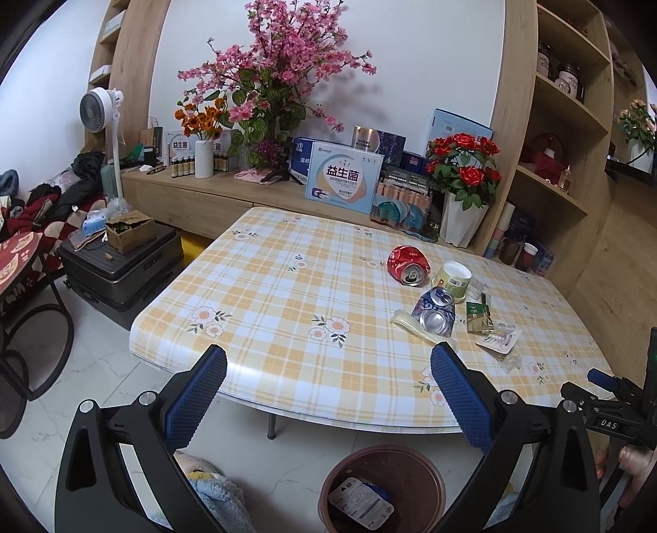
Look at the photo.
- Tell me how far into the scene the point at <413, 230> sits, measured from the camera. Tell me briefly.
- About 0.858 meters.
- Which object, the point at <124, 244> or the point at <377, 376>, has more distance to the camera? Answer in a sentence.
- The point at <124, 244> is more distant.
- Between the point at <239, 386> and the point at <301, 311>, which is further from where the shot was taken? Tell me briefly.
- Farther: the point at <301, 311>
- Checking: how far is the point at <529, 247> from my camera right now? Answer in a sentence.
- The camera is 0.766 meters from the point at <529, 247>.
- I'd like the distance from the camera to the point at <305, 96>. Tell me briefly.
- Estimated at 1.029 meters.
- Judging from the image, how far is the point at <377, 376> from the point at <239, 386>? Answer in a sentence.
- I'd say 0.188 meters.
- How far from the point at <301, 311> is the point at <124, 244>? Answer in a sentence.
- I get 0.823 meters.
